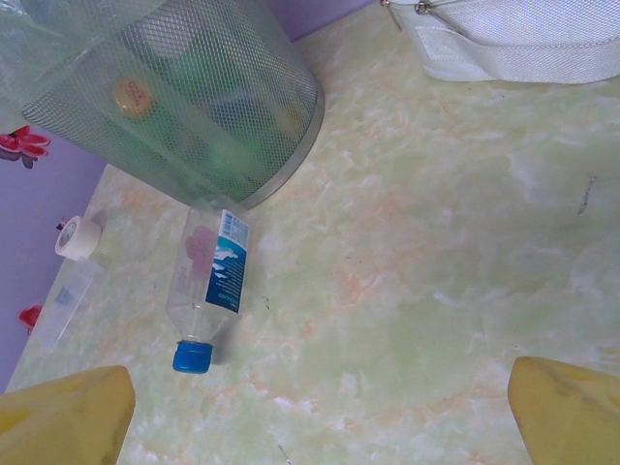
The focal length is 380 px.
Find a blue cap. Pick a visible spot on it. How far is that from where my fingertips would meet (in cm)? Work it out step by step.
Where the fingertips would meet: pixel (319, 380), depth ≈ 9.3 cm
Blue cap: pixel (192, 356), depth ≈ 31.1 cm
Ahead = object depth - fingertip depth = 31.1 - 9.3 = 21.8 cm
Right of the fingertips ≈ -10.1 cm
Down from the fingertips ≈ 6.5 cm
Straight-line distance = sqrt(ahead^2 + right^2 + down^2) = sqrt(21.8^2 + (-10.1)^2 + 6.5^2) = 24.9 cm
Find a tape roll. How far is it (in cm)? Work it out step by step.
Position in the image: (78, 237)
Edges: (70, 258), (85, 220)
Size in the image = sqrt((85 - 70)^2 + (258 - 220)^2) = 41 px
True size ≈ 6.3 cm
Distance from the camera = focal length * true size / size in the image = 380 * 6.3 / 41 = 58.4 cm
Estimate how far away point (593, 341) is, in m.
0.197
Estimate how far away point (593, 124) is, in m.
0.244
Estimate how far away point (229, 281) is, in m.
0.338
